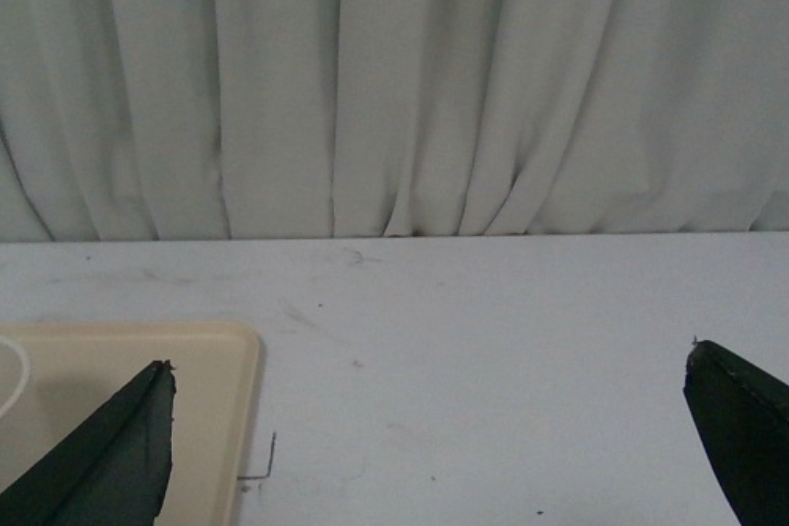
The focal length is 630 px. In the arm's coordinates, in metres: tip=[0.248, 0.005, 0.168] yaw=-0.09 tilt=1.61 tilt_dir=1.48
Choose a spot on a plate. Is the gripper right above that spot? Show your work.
Plate: at (224, 366)
Spot straight below the gripper: below the picture
Error right in the picture ≈ -0.112 m
Error up in the picture ≈ 0.296 m
Picture right, in the arm's axes = (cos(yaw), sin(yaw)) = (cos(-0.09), sin(-0.09)) = (0.996, -0.090)
Picture up, in the arm's axes = (-sin(yaw), cos(yaw)) = (0.090, 0.996)
Move = error right · picture right + error up · picture up = -0.112 · (0.996, -0.090) + 0.296 · (0.090, 0.996) = (-0.085, 0.305) m
Target = tip + move = (0.248, 0.005) + (-0.085, 0.305) = (0.163, 0.310) m
Distance to move = √((-0.085)² + 0.305²) = 0.317 m
Lined up (within 0.02 m)? 0.317 ≥ 0.02, so no
